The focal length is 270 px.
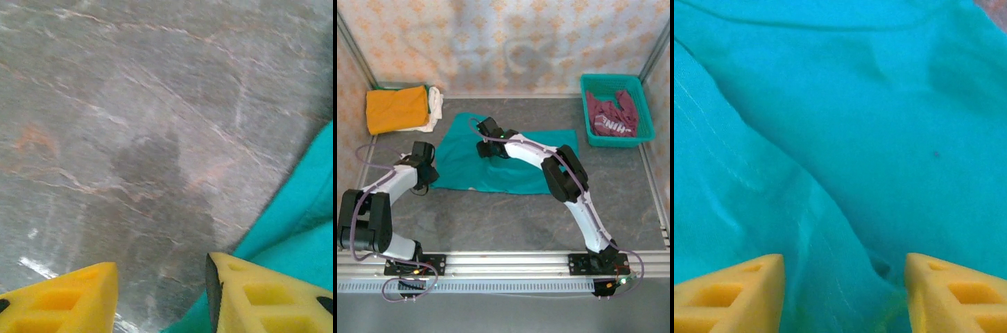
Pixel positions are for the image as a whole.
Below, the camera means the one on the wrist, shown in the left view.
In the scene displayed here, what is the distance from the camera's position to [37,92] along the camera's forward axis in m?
0.114

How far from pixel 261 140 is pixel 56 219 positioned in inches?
3.78

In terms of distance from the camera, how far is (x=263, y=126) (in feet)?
0.399

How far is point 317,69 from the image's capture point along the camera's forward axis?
4.83 inches

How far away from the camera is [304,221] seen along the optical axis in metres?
0.119

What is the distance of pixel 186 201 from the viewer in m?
0.120

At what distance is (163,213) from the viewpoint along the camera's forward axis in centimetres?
11.9

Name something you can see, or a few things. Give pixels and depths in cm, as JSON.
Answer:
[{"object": "table", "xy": [112, 125], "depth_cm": 11.6}]

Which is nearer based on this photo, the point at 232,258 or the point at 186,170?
the point at 232,258

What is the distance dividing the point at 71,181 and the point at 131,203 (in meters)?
0.028

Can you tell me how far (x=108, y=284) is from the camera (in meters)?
0.080

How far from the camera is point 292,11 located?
0.398ft

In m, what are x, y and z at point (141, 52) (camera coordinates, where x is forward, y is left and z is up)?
(0.117, 0.011, 0.049)

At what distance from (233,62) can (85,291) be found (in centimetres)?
10.5

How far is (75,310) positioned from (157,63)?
9.7 centimetres

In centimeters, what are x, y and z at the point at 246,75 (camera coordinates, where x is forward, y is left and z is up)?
(12.0, -3.5, 4.0)

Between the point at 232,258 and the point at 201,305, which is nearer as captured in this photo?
the point at 232,258
